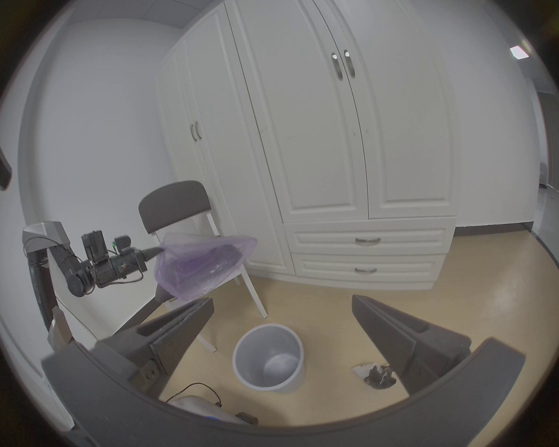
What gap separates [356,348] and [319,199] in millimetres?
667

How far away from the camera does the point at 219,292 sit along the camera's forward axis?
39.93 inches

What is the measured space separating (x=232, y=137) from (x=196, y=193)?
361 mm

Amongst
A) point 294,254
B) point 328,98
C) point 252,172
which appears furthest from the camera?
point 294,254

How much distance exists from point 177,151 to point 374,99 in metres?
1.139

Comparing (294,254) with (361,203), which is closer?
(361,203)

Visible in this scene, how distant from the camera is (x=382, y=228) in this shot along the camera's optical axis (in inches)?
21.90

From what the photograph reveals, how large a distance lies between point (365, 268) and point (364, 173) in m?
0.460

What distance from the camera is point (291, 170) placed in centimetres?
62.3

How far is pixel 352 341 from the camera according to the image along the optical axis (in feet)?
1.699

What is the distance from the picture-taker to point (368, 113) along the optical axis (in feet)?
1.325

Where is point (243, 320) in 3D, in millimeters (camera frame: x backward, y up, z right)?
(-763, -551, -204)

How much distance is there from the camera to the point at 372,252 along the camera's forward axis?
624 mm

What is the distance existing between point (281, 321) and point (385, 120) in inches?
39.01

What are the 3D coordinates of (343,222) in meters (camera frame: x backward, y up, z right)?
(-0.622, 0.008, 0.278)

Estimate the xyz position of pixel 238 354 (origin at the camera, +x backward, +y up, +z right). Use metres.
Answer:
(-0.393, -0.432, -0.137)

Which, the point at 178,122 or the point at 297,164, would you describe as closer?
the point at 297,164

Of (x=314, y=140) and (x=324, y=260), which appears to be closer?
(x=314, y=140)

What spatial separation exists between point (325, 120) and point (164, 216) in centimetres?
87.7

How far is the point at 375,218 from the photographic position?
0.561 metres

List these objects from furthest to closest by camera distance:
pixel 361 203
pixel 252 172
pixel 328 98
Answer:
pixel 252 172 > pixel 361 203 > pixel 328 98

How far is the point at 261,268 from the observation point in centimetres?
101.8

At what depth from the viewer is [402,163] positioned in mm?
427
